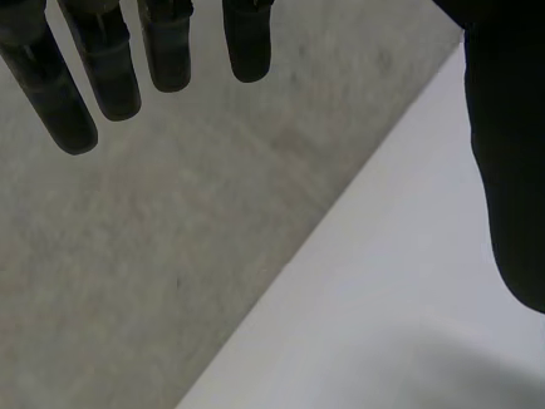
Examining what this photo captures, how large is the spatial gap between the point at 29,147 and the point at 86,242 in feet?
0.43

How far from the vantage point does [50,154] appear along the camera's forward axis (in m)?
0.59

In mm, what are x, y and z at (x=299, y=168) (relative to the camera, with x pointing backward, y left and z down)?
(-679, -36, -47)

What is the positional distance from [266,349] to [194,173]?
0.25m

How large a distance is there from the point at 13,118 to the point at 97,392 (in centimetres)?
35.3

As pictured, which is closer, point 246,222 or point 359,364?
point 359,364

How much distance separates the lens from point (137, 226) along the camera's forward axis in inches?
24.46

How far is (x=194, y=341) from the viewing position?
0.64m

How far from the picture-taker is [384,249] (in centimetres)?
47.1

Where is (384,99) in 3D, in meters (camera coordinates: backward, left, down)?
(-0.712, -0.158, -0.146)

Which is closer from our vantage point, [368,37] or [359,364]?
[359,364]

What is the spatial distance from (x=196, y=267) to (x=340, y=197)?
22.0 cm

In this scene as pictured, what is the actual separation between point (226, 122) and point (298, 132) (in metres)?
0.10

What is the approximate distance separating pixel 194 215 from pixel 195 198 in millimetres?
21

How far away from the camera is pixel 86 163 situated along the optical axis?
0.60m

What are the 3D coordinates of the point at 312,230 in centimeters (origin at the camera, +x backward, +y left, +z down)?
(-68.3, -5.4, 3.6)

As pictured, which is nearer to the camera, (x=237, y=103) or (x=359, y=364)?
(x=359, y=364)

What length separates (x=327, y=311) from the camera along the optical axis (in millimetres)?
476

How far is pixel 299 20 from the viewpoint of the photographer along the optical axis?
67.7 cm

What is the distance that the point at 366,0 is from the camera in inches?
27.64

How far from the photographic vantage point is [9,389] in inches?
22.84
